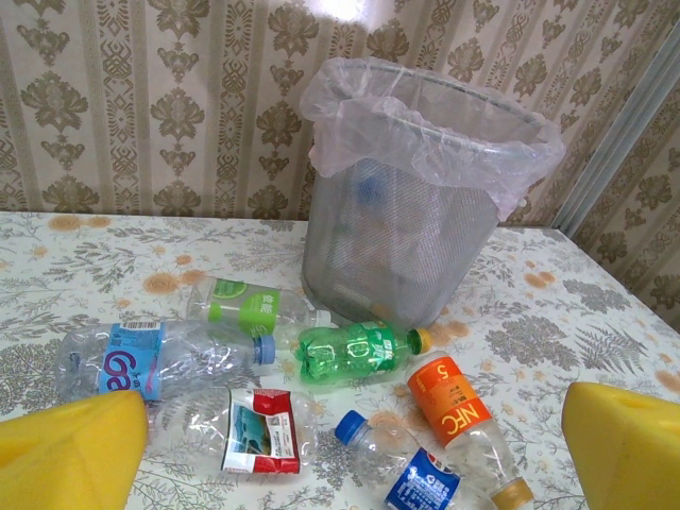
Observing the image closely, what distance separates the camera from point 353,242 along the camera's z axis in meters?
0.46

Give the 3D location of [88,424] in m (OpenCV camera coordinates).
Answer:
(-0.048, 0.031, 0.076)

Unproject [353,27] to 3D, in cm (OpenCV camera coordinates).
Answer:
(1.3, -31.5, 56.6)

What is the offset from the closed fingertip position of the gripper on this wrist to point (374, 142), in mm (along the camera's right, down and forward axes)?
(26, -135, 275)

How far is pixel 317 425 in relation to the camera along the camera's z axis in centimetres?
41.7

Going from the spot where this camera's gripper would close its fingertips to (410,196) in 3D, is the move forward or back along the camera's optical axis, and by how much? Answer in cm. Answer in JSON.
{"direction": "forward", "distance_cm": 29.8}

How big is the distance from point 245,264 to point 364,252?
213 mm

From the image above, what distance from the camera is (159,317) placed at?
482 mm

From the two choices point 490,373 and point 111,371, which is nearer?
point 111,371

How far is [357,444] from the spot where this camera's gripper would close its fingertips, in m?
0.32

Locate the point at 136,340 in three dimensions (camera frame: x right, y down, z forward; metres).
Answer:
(-0.199, 0.082, 0.396)

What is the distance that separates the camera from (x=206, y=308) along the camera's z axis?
441mm

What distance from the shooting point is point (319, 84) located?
408 millimetres

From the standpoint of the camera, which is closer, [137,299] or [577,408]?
[577,408]

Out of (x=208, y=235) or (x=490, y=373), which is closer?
(x=490, y=373)

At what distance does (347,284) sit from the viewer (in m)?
0.50

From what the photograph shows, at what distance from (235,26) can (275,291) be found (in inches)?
13.35

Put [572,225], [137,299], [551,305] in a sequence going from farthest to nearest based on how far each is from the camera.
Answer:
1. [572,225]
2. [551,305]
3. [137,299]

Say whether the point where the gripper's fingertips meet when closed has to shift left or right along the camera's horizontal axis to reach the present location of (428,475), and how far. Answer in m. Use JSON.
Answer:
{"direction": "right", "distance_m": 0.069}

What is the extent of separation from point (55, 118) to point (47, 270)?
192 millimetres

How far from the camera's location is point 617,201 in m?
0.88

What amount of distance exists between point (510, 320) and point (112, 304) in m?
0.55

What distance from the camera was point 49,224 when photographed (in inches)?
22.10

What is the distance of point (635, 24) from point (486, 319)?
587 mm

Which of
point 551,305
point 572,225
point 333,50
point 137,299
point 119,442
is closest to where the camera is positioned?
point 119,442

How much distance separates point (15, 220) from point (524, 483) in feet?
2.24

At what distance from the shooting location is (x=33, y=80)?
19.08 inches
